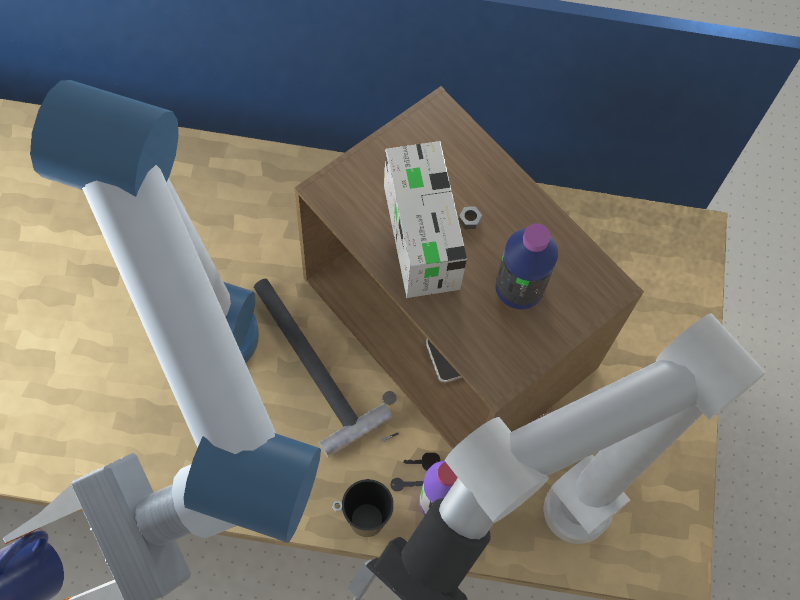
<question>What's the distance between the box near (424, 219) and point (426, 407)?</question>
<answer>Roughly 0.39 m</answer>
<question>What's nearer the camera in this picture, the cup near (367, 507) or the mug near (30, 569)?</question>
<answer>The mug</answer>
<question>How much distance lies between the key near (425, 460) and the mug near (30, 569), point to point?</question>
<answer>Roughly 0.60 m</answer>
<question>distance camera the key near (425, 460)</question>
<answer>Roughly 1.59 m</answer>
